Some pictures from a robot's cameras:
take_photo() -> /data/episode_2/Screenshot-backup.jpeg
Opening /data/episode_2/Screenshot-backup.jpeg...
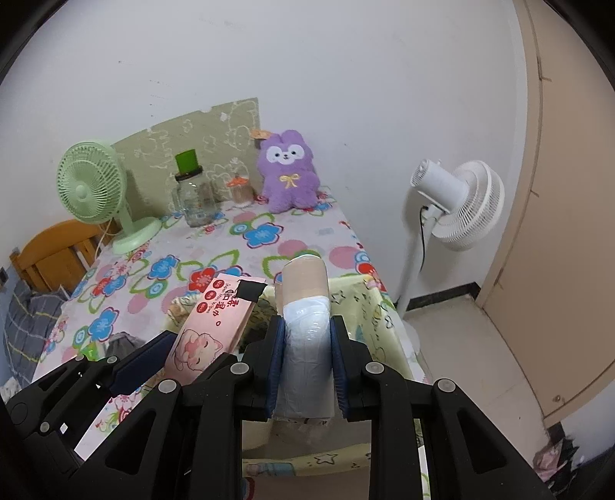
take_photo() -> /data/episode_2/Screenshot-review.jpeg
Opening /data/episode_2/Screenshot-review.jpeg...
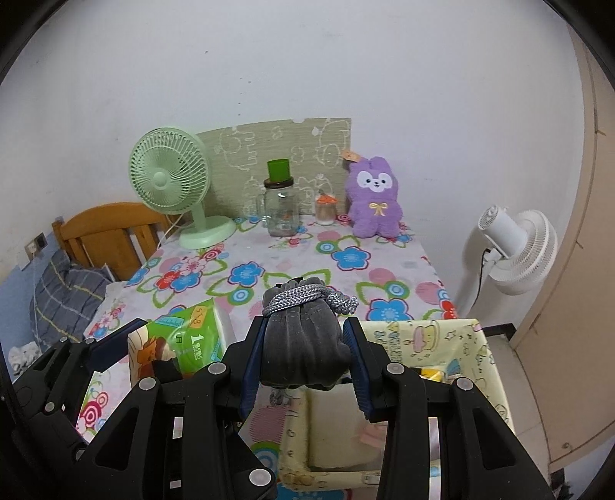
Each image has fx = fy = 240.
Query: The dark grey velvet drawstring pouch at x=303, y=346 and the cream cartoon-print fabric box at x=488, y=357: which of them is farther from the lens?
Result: cream cartoon-print fabric box
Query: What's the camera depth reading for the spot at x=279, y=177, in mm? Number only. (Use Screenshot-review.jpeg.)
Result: 518
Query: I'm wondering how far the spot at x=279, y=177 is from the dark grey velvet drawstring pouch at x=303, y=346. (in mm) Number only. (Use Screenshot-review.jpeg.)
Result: 483
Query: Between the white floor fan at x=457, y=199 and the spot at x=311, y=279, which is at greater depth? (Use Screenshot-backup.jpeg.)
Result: white floor fan at x=457, y=199
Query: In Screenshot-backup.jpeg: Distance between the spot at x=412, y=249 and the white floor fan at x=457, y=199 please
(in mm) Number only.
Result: 368
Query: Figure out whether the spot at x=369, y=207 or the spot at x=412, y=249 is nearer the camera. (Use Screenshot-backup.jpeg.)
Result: spot at x=369, y=207
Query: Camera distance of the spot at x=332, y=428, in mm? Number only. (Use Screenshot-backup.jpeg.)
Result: 177
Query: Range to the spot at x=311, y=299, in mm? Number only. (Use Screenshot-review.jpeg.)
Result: 112
